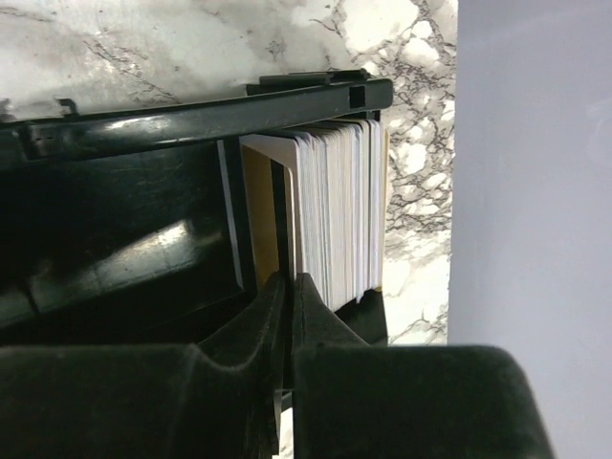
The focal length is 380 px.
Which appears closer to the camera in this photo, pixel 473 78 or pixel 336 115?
pixel 336 115

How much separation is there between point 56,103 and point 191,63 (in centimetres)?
5.6

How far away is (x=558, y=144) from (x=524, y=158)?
1.02 inches

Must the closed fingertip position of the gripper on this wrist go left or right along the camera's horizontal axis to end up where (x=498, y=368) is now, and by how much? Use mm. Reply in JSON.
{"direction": "right", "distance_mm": 22}

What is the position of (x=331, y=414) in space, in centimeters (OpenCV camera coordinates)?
(0.2, 1.4, 3.0)

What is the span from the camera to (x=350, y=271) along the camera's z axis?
0.580 feet

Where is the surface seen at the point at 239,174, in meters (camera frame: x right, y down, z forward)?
(-0.034, -0.028, 0.182)

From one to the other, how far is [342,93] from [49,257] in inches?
5.32

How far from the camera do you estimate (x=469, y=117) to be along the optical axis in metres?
0.289

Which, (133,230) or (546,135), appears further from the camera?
(546,135)

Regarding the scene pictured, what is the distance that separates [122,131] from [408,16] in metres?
0.197

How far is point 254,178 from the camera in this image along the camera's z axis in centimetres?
17.0

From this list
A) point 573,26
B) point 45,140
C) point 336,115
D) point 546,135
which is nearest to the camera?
point 45,140

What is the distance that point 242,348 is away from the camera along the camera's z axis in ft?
0.249

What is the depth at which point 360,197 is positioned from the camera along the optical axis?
16.6cm

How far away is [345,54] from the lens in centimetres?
20.6

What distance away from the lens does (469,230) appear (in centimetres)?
33.5

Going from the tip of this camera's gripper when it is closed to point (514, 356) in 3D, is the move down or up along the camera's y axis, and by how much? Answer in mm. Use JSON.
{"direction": "down", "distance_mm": 99}

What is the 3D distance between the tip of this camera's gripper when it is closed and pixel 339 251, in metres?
0.029

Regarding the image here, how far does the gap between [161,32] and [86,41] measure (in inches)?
1.13

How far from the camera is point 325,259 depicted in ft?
0.534

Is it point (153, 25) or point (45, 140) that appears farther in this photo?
point (153, 25)

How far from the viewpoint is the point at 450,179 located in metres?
0.294

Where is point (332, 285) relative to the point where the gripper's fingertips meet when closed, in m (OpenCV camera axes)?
(0.016, 0.005, 0.022)

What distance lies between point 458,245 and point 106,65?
29.5 cm

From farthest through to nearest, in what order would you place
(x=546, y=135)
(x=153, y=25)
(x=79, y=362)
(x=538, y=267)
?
(x=538, y=267) → (x=546, y=135) → (x=153, y=25) → (x=79, y=362)

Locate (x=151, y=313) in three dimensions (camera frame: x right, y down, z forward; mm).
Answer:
(-78, 40, 185)
